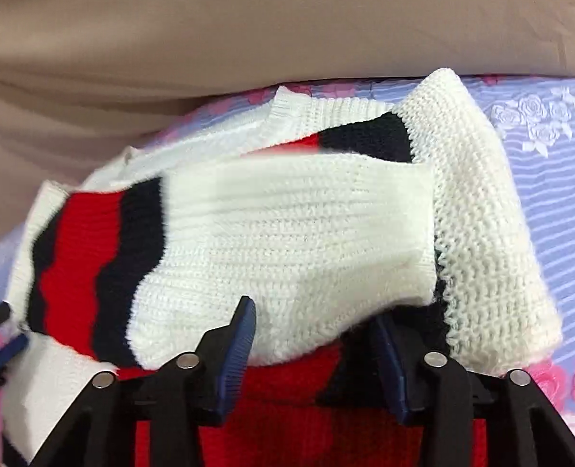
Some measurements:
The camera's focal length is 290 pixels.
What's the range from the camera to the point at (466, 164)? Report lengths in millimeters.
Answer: 102 mm
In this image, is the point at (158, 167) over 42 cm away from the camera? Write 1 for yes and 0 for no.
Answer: 0
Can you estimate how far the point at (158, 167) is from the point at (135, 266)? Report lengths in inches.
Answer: 4.3 in
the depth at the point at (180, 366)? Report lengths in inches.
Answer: 2.8 in
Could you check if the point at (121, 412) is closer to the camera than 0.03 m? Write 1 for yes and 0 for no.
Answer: 0
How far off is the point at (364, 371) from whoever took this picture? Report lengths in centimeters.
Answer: 9.8 cm
